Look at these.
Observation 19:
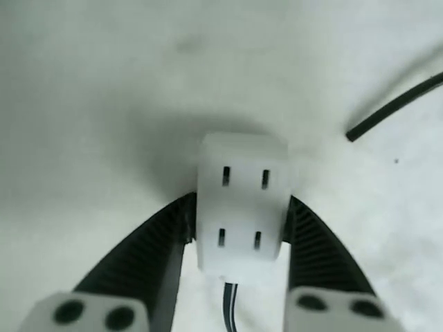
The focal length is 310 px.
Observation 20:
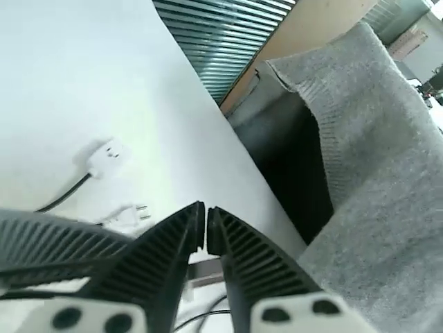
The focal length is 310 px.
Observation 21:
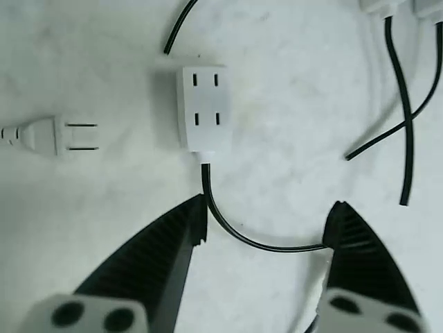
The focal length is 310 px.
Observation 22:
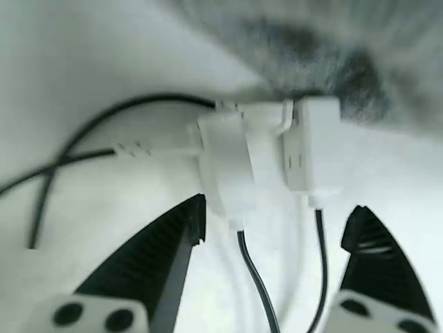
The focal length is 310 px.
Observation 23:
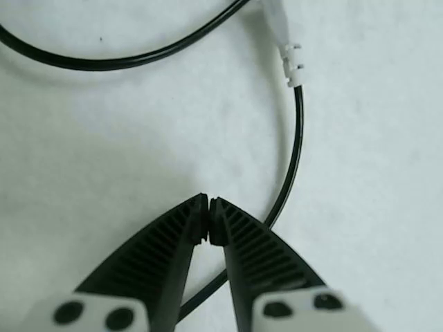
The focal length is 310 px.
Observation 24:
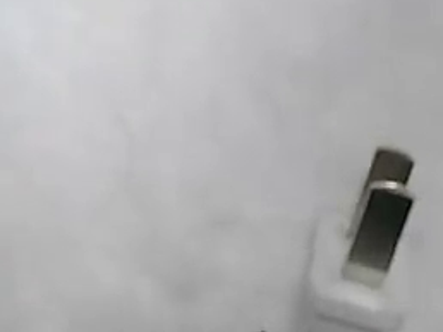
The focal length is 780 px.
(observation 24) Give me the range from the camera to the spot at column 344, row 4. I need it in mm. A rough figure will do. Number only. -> 120
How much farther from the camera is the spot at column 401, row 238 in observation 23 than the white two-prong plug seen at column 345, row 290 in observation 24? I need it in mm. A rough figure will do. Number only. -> 33
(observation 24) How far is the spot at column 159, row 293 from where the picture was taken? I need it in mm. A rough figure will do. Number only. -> 141
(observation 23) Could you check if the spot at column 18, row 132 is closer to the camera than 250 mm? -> yep
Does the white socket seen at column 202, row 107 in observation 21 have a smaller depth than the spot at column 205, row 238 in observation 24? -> nope
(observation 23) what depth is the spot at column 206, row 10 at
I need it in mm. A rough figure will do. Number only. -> 128
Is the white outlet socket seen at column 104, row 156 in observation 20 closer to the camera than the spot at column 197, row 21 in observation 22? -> nope
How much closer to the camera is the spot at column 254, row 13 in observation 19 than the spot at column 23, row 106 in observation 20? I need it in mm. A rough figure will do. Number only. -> 267
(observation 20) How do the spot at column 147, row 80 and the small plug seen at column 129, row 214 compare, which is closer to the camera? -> small plug seen at column 129, row 214
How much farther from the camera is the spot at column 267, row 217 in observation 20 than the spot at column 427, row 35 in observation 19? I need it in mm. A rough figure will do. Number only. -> 365
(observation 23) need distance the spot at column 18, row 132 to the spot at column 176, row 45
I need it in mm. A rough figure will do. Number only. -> 69
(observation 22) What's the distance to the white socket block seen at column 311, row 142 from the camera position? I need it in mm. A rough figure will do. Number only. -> 176
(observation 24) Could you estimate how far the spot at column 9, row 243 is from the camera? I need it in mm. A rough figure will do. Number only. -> 141
